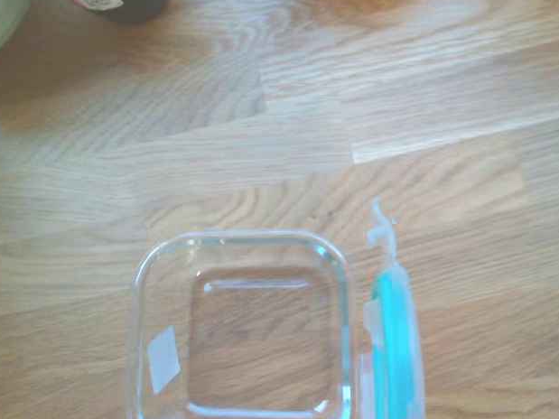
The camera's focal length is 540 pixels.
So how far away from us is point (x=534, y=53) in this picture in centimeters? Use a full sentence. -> Point (x=534, y=53) lies at roughly 35.6 centimetres from the camera.
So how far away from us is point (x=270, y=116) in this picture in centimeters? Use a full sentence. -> Point (x=270, y=116) lies at roughly 37.8 centimetres from the camera.
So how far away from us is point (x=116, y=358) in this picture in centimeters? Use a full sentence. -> Point (x=116, y=358) lies at roughly 36.5 centimetres from the camera.
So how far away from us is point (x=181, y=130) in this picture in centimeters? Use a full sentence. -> Point (x=181, y=130) lies at roughly 38.7 centimetres from the camera.
